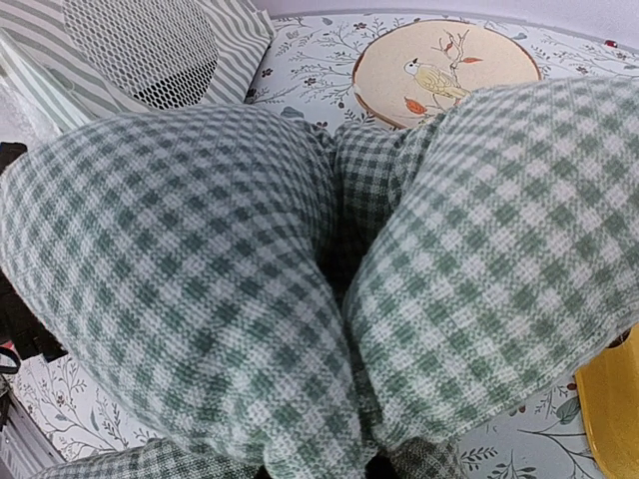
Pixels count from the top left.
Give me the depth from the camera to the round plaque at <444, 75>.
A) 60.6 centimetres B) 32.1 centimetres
B) 32.1 centimetres
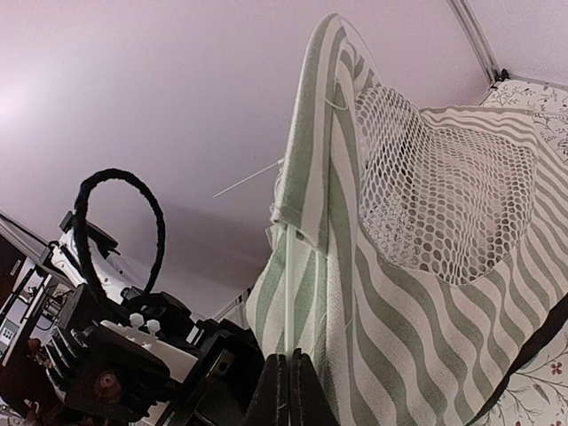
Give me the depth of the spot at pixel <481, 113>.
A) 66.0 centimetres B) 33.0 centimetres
B) 33.0 centimetres
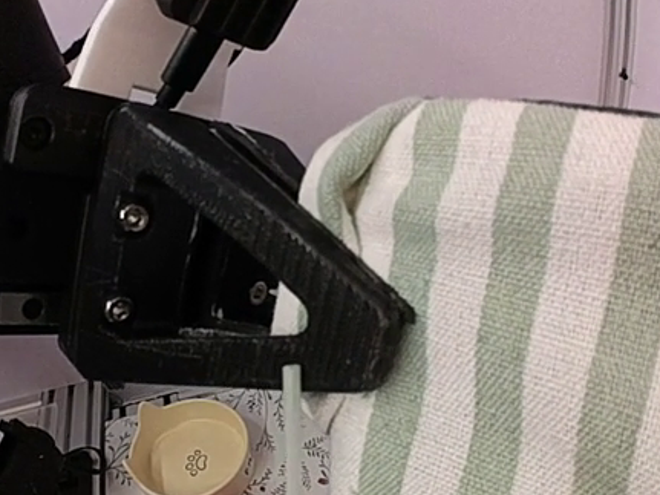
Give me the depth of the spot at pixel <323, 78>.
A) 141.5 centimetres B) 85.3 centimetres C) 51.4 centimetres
C) 51.4 centimetres
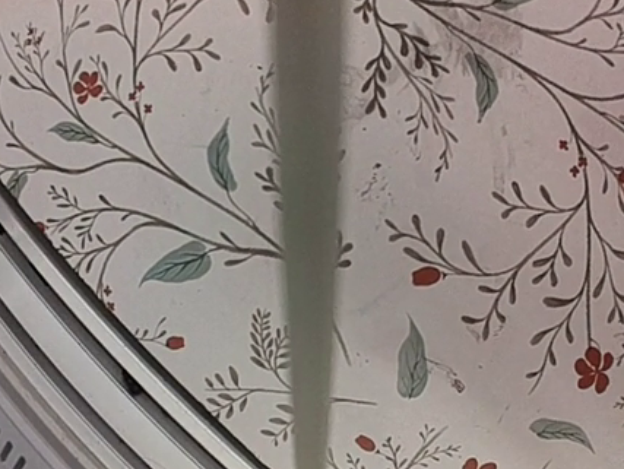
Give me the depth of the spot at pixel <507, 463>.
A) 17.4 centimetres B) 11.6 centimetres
A) 17.4 centimetres
